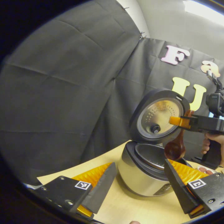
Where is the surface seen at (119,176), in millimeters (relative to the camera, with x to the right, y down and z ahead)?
(9, 293, 325)

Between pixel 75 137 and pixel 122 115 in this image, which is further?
pixel 122 115

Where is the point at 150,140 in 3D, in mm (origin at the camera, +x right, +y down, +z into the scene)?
(168, 148, 411)

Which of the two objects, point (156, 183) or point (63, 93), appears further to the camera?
point (63, 93)

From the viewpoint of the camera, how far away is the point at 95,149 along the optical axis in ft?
3.225

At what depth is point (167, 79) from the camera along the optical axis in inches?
32.61

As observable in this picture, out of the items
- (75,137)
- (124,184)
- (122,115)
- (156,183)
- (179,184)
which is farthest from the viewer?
(122,115)

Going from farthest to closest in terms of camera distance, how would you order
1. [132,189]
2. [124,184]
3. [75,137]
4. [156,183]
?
[75,137] > [124,184] > [132,189] > [156,183]

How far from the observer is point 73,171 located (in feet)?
0.929

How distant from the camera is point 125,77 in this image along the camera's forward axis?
37.53 inches

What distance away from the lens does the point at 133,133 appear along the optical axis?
1.264 feet

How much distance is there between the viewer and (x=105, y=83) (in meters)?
0.884

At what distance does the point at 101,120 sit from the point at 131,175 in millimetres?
762

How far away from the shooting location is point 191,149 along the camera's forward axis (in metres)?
0.647

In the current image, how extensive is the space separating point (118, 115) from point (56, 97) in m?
0.568

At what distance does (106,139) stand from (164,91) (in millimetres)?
791

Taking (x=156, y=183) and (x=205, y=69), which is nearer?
(x=156, y=183)

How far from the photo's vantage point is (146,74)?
35.86 inches

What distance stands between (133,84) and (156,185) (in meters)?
0.915

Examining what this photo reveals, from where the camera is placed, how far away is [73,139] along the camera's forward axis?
0.746m

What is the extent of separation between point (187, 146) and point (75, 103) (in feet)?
3.462

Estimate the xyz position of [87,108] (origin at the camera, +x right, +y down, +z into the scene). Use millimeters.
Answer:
(-204, -31, 806)

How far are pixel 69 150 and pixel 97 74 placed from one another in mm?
747
